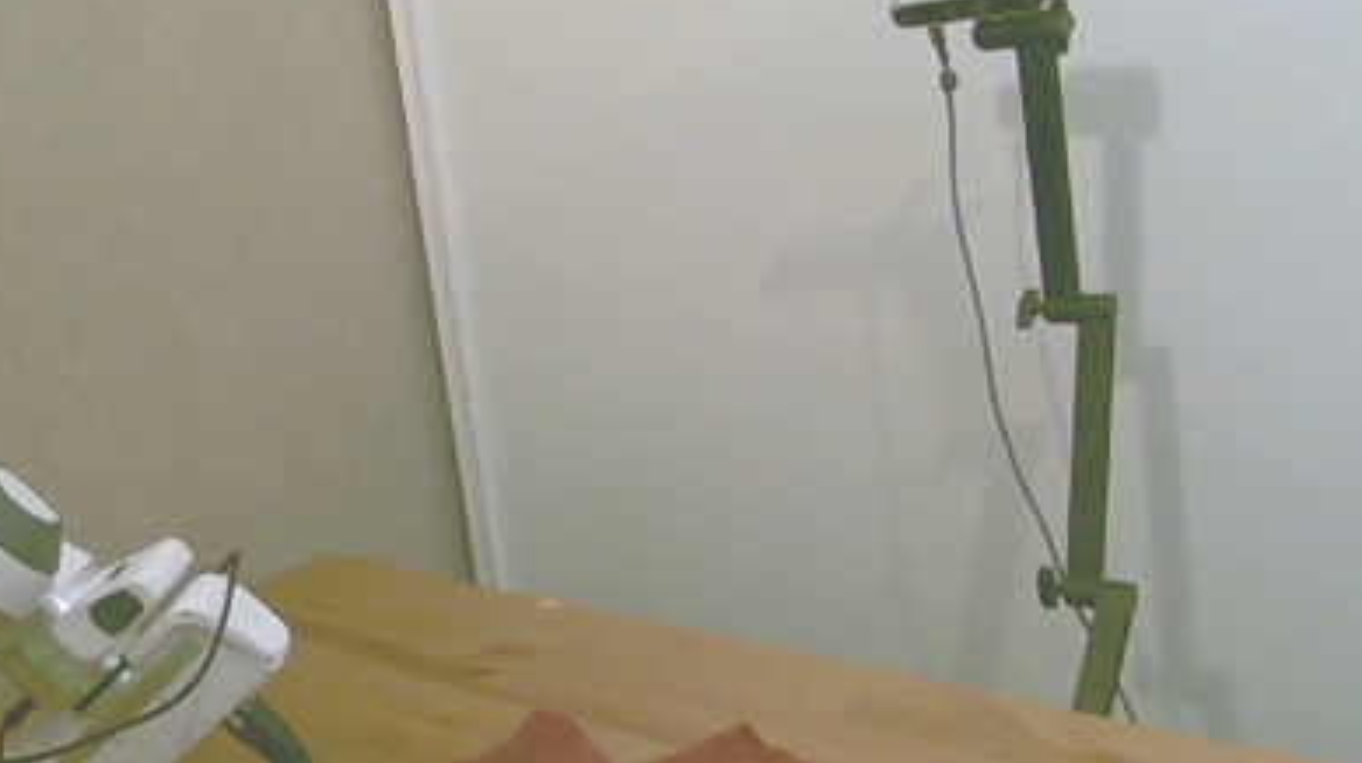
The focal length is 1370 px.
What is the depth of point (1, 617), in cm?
74.2
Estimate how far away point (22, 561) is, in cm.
73.5
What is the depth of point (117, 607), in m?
0.810
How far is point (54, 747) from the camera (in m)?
0.864
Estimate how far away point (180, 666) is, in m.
0.835
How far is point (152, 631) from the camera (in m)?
0.818
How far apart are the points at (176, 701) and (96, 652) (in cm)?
6.0
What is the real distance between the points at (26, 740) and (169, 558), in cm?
15.7
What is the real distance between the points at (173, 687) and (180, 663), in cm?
1.8
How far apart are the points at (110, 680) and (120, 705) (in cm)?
2.7
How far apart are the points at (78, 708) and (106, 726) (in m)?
0.025
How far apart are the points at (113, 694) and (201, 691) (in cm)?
5.8
